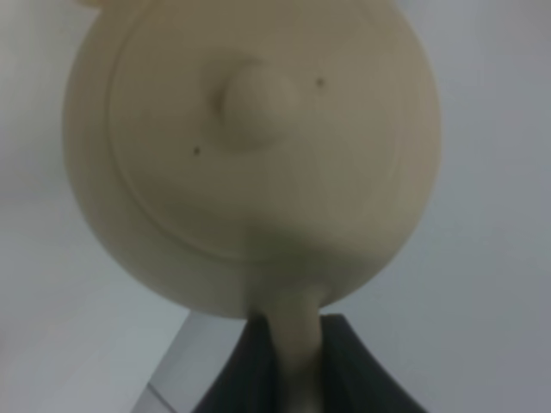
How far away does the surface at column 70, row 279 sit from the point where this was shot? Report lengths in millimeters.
251mm.

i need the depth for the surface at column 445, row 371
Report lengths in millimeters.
342mm.

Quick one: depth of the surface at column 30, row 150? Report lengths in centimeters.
19.0cm.

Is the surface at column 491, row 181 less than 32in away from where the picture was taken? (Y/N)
Y.

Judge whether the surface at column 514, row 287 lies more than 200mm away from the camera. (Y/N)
Y.

